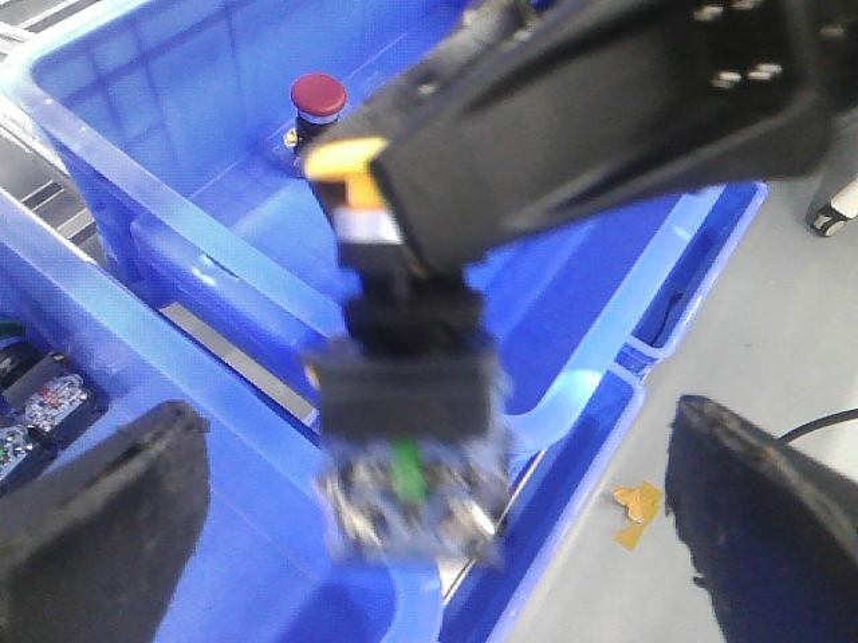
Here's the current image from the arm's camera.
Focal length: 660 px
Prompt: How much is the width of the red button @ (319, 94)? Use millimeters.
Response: 37 mm

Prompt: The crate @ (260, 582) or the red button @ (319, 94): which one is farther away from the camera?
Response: the red button

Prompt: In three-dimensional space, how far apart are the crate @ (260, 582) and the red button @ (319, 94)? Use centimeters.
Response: 31.1 cm

